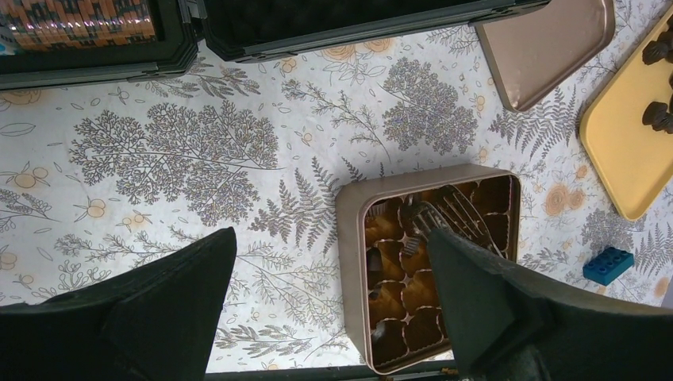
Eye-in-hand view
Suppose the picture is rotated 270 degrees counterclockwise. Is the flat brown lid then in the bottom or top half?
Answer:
bottom
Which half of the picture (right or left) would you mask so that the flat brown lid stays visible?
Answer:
left
